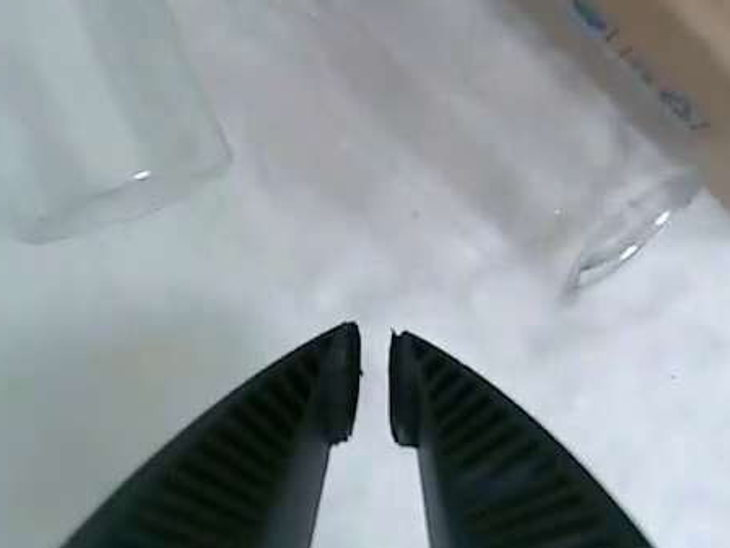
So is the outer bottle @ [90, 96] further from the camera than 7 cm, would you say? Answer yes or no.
Yes
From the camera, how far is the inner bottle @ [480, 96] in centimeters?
16.4
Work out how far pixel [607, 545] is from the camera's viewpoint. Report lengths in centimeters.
8.4
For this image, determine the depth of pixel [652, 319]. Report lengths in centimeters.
16.4
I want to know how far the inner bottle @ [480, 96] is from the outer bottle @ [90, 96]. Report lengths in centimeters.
8.8
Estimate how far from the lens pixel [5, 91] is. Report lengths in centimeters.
17.3
